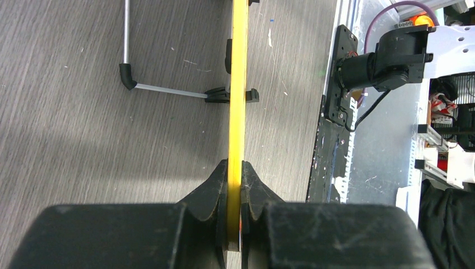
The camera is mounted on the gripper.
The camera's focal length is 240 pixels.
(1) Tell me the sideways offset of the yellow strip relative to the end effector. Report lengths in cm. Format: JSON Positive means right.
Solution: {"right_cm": 0.2}
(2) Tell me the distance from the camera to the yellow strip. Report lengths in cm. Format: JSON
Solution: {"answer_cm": 10.3}
